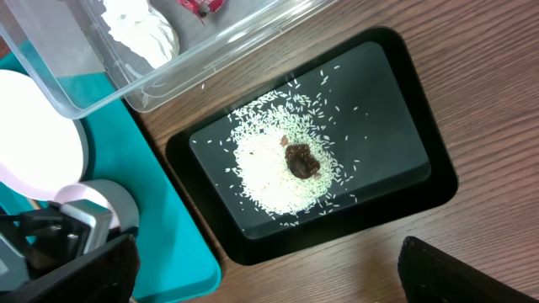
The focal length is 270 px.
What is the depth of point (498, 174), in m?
0.29
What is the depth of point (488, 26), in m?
0.25
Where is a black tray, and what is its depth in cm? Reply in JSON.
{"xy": [402, 183], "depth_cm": 31.1}
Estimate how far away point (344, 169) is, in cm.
31.8
